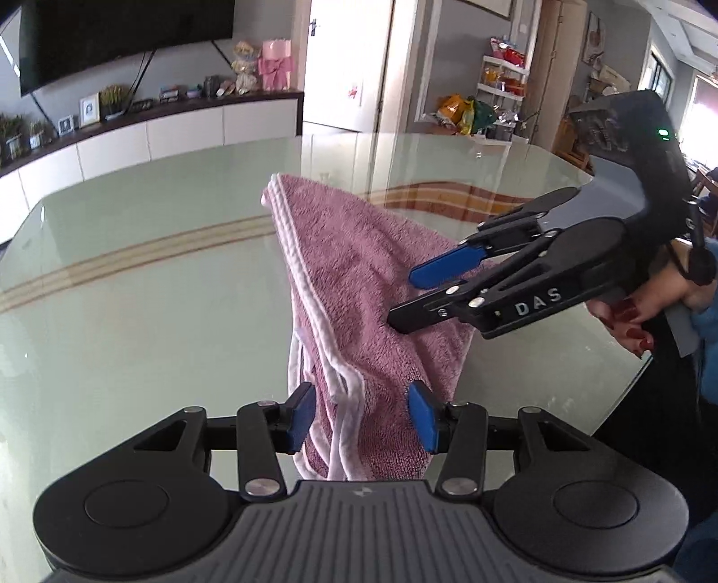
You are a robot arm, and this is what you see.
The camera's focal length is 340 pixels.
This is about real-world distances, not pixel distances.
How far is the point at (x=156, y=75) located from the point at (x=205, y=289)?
About 179.0cm
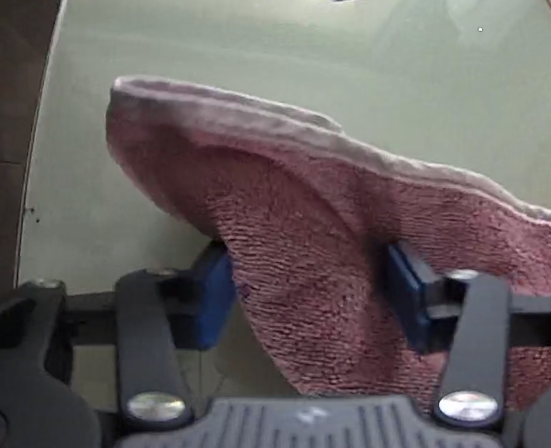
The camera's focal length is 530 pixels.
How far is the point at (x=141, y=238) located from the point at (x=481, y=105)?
About 16.7cm
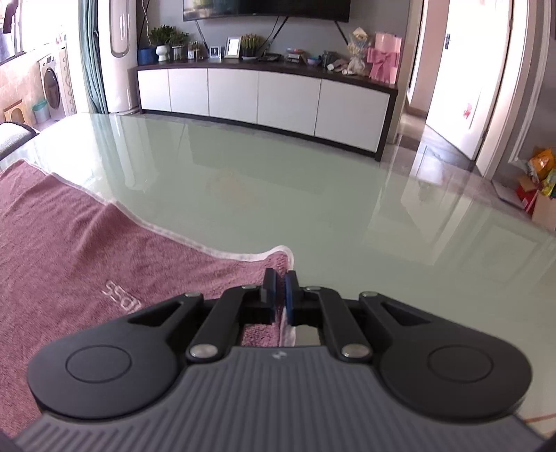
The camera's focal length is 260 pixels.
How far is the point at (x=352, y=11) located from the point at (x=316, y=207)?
About 153.4cm
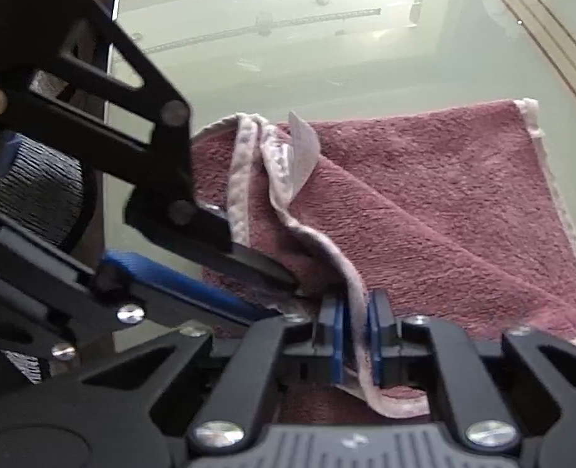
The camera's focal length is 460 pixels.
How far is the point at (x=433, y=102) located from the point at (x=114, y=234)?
About 19.4cm
